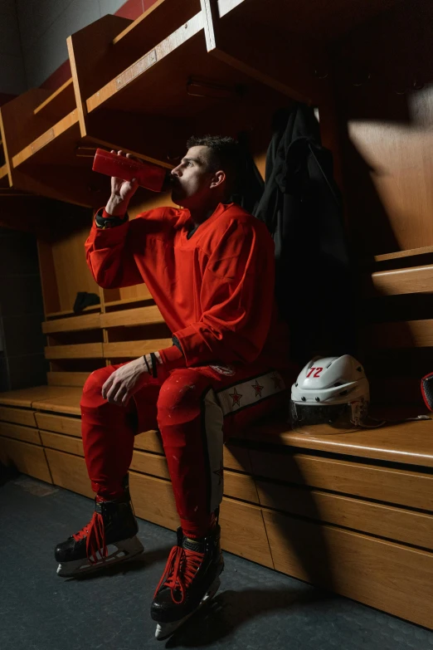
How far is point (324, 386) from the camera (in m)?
1.465
